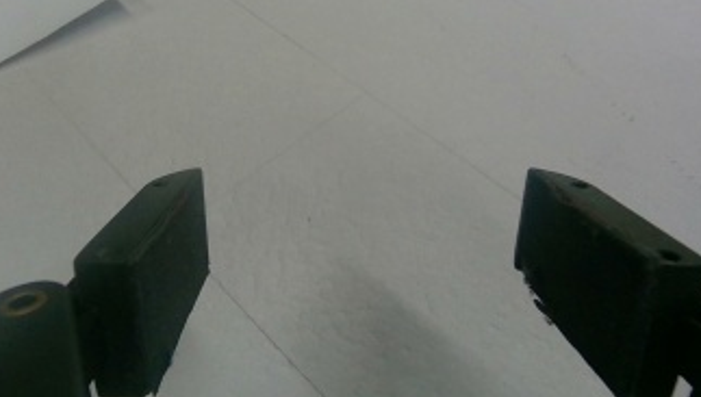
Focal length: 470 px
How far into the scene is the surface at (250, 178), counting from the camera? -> ~0.157 meters
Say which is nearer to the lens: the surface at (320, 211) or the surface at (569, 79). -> the surface at (320, 211)
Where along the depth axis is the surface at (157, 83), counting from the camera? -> ~0.177 meters
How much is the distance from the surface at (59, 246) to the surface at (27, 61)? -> ~0.088 meters
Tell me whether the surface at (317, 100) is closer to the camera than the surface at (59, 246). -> no
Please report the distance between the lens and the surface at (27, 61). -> ~0.174 meters
